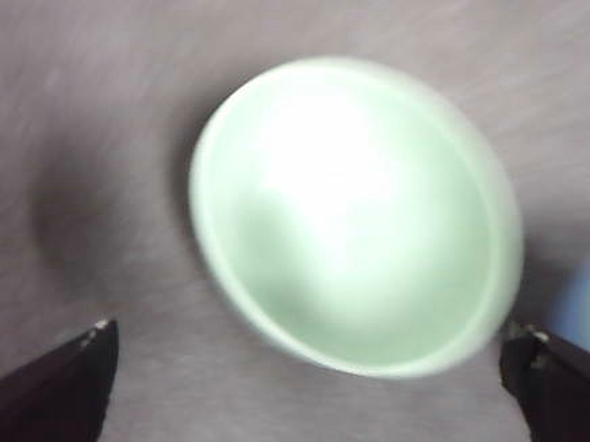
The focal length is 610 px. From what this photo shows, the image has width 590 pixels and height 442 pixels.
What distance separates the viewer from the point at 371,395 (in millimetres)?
285

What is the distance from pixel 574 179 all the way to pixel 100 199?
28.7cm

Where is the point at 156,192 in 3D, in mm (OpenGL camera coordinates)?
(-65, 13, -292)

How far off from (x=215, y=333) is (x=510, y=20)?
31.6cm

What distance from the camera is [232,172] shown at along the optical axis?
27.4cm

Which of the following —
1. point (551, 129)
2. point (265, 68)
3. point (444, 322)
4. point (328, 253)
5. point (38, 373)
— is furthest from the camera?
point (551, 129)

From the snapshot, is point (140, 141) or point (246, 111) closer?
point (246, 111)

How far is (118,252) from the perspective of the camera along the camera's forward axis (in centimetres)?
27.4

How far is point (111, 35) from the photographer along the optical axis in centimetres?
32.0

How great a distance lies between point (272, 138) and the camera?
28.9 centimetres

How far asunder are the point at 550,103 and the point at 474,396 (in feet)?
0.708

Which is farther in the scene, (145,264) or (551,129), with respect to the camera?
(551,129)

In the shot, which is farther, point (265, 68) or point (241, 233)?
point (265, 68)

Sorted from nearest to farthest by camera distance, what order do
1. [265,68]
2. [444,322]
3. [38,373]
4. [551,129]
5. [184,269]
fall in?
[38,373] < [444,322] < [184,269] < [265,68] < [551,129]

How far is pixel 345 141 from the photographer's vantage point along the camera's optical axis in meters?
0.307

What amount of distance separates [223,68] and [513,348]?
249 mm

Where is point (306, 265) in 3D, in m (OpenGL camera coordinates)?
(0.006, -0.022, -0.299)

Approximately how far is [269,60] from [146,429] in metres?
0.206

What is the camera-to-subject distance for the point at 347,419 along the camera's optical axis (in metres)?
0.277

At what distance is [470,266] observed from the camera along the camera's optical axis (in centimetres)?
27.5

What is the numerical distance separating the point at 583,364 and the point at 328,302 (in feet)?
0.620

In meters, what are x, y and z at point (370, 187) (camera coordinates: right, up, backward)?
(0.039, 0.017, -0.314)

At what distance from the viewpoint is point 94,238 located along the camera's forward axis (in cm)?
27.3
